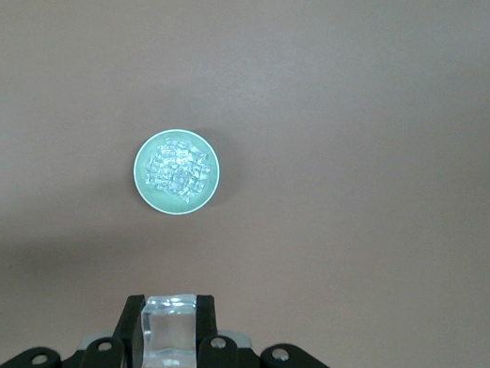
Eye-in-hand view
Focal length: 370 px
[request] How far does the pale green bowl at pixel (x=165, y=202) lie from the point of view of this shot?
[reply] 59.8 cm
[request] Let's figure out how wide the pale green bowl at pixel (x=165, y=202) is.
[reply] 13.4 cm
